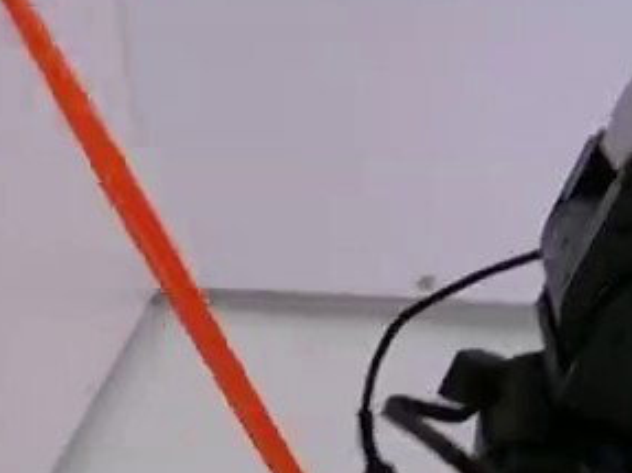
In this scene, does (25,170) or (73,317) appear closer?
(25,170)

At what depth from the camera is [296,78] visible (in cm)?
84.3

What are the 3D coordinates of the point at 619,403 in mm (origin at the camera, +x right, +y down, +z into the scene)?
(98, 54, 289)

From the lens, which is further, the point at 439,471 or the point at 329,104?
the point at 329,104

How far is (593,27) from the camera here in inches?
31.28

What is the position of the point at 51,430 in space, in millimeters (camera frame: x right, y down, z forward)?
(-226, 166, 721)

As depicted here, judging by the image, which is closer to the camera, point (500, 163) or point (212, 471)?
point (212, 471)

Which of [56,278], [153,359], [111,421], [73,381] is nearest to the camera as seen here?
[56,278]

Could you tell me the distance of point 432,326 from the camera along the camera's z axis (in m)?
0.964

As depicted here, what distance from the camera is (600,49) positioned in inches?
31.65

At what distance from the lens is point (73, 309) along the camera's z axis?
75.7cm

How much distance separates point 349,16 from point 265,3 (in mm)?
79

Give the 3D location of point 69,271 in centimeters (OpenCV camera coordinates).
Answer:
(-21.7, 3.1, 74.2)

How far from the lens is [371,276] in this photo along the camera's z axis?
95.0cm

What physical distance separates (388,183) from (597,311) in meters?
0.616

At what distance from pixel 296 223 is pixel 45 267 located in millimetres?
308

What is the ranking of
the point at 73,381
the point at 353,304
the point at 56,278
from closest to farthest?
the point at 56,278, the point at 73,381, the point at 353,304

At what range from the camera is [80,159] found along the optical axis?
29.63 inches

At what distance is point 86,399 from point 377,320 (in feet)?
1.112

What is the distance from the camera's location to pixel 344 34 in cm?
81.7

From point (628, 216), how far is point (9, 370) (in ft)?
1.662

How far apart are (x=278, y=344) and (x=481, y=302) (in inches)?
8.76

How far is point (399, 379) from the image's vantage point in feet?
2.901
